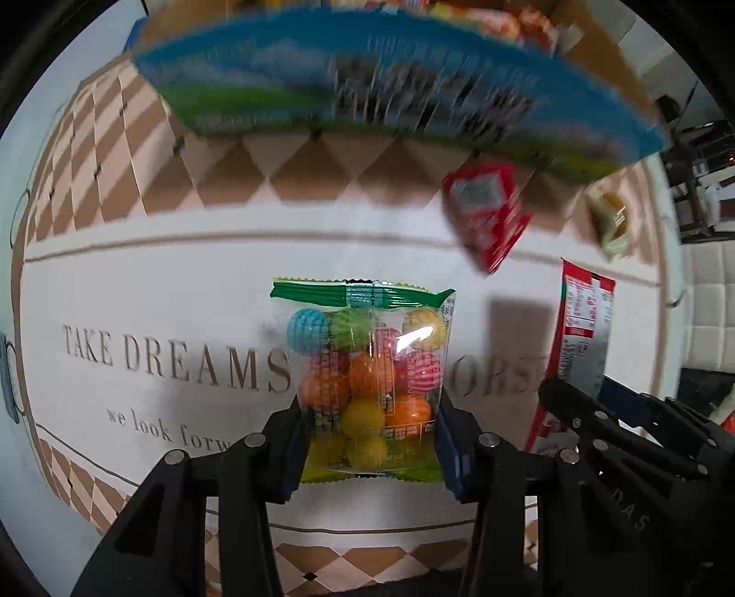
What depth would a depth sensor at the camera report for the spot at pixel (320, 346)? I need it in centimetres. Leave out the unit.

9.2

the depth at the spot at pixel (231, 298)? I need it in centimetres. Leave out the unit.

16.5

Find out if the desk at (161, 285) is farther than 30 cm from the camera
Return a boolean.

false

